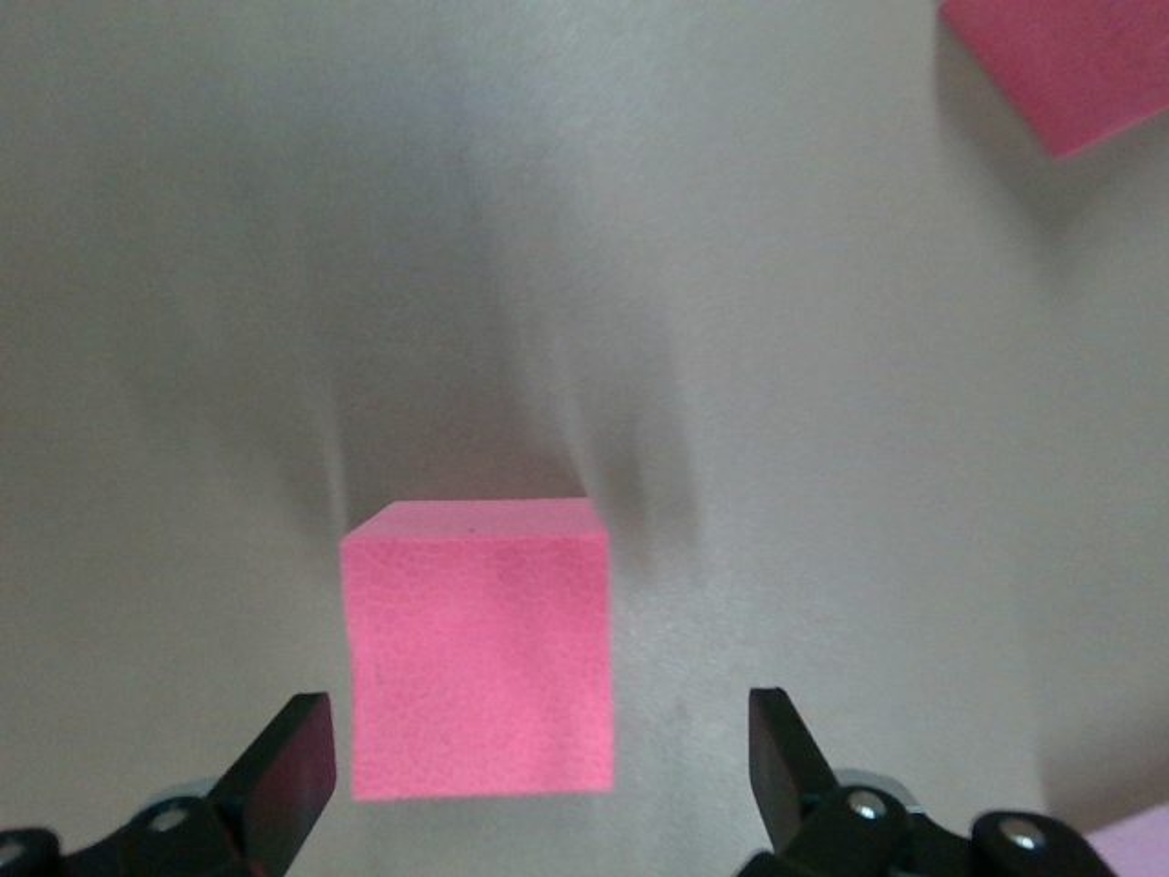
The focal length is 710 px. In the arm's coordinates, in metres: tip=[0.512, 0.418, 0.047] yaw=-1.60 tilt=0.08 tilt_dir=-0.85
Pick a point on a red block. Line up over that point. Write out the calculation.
Red block: pixel (479, 647)
Where the gripper would land: (541, 699)
Offset right in the picture ~ -0.013 m
Offset up in the picture ~ 0.014 m
Picture right, in the arm's axes = (cos(yaw), sin(yaw)) = (cos(-1.60), sin(-1.60)) = (-0.029, -1.000)
Picture up, in the arm's axes = (-sin(yaw), cos(yaw)) = (1.000, -0.029)
Move = offset right * picture right + offset up * picture up = -0.013 * (-0.029, -1.000) + 0.014 * (1.000, -0.029) = (0.014, 0.013) m
Target = tip + move = (0.512, 0.418) + (0.014, 0.013) = (0.526, 0.431) m
Length of the move = sqrt(0.014**2 + 0.013**2) = 0.019 m
Already lined up (within 0.02 m)? 0.019 < 0.02, so yes
